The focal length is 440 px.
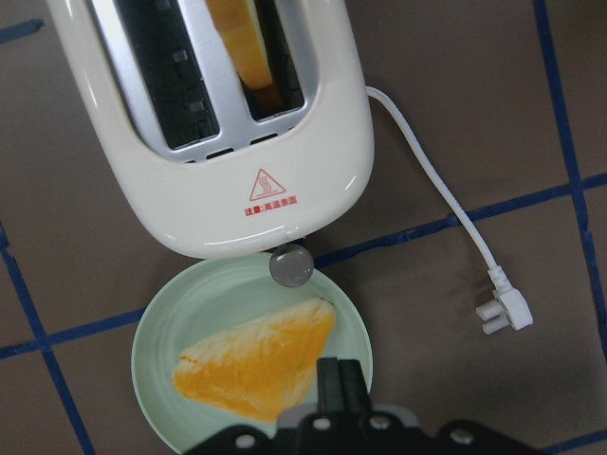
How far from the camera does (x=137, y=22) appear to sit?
0.695 feet

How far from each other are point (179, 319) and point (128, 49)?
0.234m

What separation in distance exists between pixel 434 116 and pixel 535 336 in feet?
0.691

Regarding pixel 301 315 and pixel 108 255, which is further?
pixel 108 255

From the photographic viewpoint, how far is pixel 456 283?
37.7cm

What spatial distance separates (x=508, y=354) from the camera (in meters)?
0.387

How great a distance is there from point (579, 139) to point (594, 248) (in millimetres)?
94

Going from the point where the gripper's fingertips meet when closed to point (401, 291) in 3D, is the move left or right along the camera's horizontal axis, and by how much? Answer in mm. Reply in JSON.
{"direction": "right", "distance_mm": 71}

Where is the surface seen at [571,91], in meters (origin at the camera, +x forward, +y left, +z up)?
(0.354, -0.214, 0.110)

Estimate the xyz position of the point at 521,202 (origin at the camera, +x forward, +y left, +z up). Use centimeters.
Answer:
(36.7, -18.0, 2.1)

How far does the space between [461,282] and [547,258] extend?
0.249 ft

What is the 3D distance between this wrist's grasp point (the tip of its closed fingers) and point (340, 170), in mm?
96

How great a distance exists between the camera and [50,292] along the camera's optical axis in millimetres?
372

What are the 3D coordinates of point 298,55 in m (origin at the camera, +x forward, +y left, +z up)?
(0.200, 0.003, 0.078)

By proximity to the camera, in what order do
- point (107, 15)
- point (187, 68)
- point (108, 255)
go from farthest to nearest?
point (108, 255)
point (187, 68)
point (107, 15)

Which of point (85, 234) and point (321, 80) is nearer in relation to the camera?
point (321, 80)

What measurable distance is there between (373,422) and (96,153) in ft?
1.070

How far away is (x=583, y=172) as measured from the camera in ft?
1.194

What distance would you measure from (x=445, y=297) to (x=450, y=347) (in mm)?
46

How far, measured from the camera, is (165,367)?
0.373 meters

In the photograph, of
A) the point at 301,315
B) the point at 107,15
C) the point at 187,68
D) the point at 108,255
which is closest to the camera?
the point at 107,15

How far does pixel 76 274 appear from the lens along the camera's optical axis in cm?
37.1

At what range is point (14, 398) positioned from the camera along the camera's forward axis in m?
0.386

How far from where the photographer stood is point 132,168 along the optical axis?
0.204 m

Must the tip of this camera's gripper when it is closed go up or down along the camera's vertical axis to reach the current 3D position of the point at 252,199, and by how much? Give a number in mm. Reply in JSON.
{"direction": "up", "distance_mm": 71}

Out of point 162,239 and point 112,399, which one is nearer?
point 162,239

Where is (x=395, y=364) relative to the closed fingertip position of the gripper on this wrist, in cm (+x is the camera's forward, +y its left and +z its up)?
(22.7, -6.8, -6.3)
